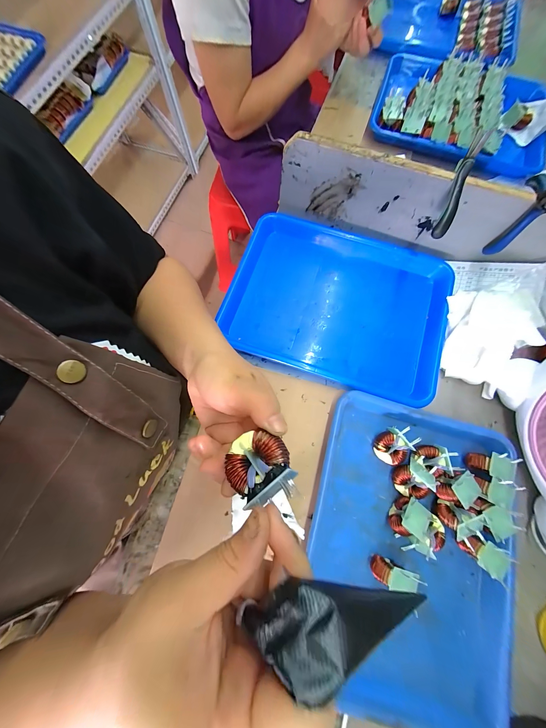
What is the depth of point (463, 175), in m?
0.284
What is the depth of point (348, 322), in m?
0.365
